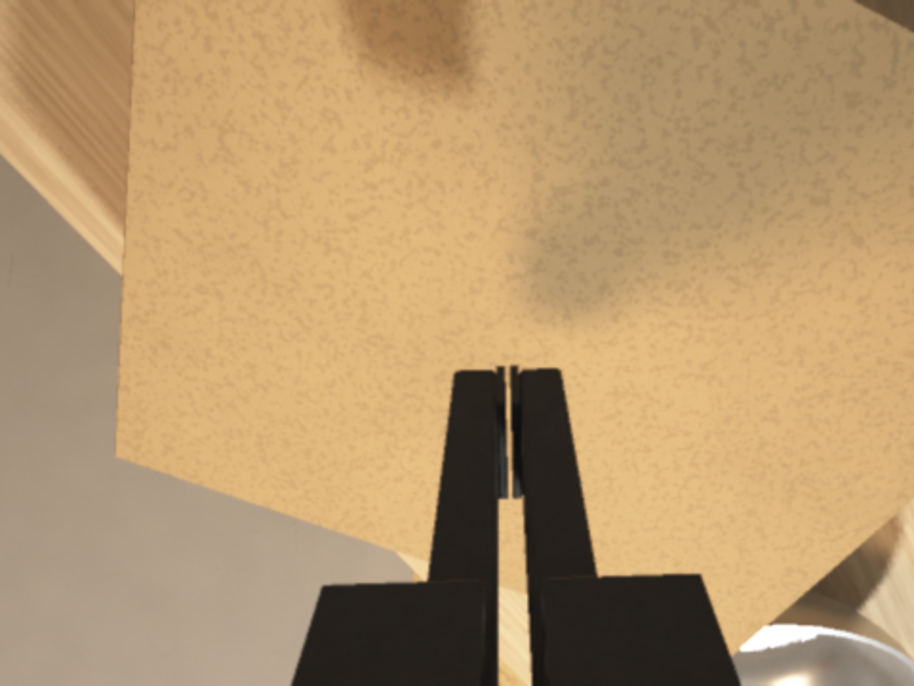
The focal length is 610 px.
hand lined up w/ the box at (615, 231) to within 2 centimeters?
nope
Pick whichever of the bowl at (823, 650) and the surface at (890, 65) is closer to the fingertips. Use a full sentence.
The jaws are nearer to one of the bowl and the surface at (890, 65), namely the surface at (890, 65).
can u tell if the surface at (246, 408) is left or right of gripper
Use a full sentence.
To line up with the surface at (246, 408), the gripper must shift left.
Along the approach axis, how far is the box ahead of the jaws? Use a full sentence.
Looking down the gripper's axis, the fingertips are behind the box by 3.5 centimeters.
